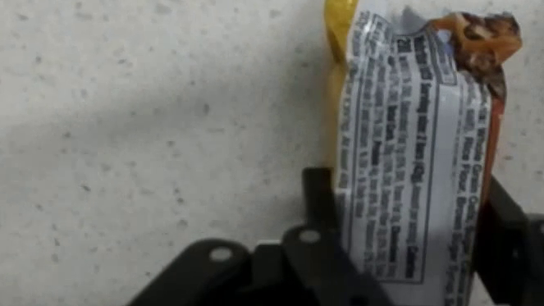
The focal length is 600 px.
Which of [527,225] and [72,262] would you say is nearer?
[527,225]

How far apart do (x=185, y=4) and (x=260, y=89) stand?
0.032 m

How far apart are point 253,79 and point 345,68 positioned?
0.126ft

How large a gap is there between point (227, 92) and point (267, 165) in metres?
0.025

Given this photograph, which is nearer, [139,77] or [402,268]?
[402,268]

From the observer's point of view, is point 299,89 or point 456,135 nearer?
point 456,135

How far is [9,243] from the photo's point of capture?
0.194 metres

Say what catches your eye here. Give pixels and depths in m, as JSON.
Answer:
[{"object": "snack bar", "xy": [413, 98], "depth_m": 0.137}]

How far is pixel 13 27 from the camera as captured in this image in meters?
0.175

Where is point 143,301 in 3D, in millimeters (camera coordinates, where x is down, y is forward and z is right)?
(26, 107, -23)

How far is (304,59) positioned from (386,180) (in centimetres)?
4.8

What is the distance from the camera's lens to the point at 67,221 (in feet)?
0.628

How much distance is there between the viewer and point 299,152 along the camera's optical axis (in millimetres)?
181

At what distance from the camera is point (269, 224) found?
0.188m

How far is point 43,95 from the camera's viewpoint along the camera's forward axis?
0.590 ft

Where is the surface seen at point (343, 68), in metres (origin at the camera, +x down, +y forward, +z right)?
(-0.021, 0.146, 0.017)

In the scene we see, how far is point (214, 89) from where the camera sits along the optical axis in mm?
177

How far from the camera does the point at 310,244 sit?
12.5 centimetres
